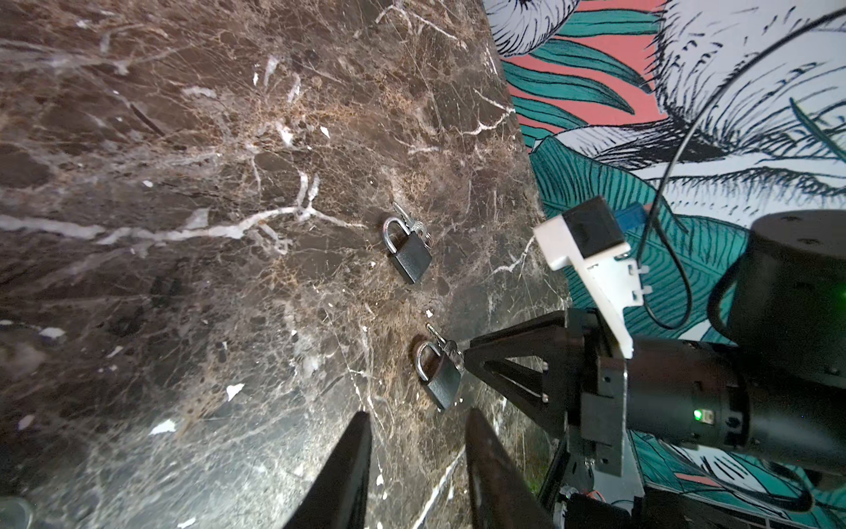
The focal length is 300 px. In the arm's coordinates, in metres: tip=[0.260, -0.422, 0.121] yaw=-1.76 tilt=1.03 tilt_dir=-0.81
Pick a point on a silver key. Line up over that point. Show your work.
Silver key: at (412, 223)
Where the gripper would land: (280, 397)
Error right in the picture ≈ 0.094 m
Error up in the picture ≈ 0.122 m
Picture right, in the arm's axes = (cos(yaw), sin(yaw)) = (cos(-1.76), sin(-1.76)) = (-0.188, -0.982)
Picture up, in the arm's axes = (-sin(yaw), cos(yaw)) = (0.982, -0.188)
Move = error right × picture right + error up × picture up = 0.094 × (-0.188, -0.982) + 0.122 × (0.982, -0.188) = (0.102, -0.115) m
Goal = tip + move = (0.260, -0.422) + (0.102, -0.115) = (0.362, -0.537) m
Length of the move = √(0.102² + (-0.115)²) = 0.154 m
Lined up before moving (within 0.02 m)? 0.154 ≥ 0.02, so no
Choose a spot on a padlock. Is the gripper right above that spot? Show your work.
Padlock: at (412, 258)
Where the gripper would land: (280, 397)
Error right in the picture ≈ 0.086 m
Error up in the picture ≈ 0.090 m
Picture right, in the arm's axes = (cos(yaw), sin(yaw)) = (cos(-1.76), sin(-1.76)) = (-0.188, -0.982)
Picture up, in the arm's axes = (-sin(yaw), cos(yaw)) = (0.982, -0.188)
Move = error right × picture right + error up × picture up = 0.086 × (-0.188, -0.982) + 0.090 × (0.982, -0.188) = (0.072, -0.101) m
Goal = tip + move = (0.260, -0.422) + (0.072, -0.101) = (0.332, -0.523) m
Length of the move = √(0.072² + (-0.101)²) = 0.124 m
Lined up (within 0.02 m)? 0.124 ≥ 0.02, so no
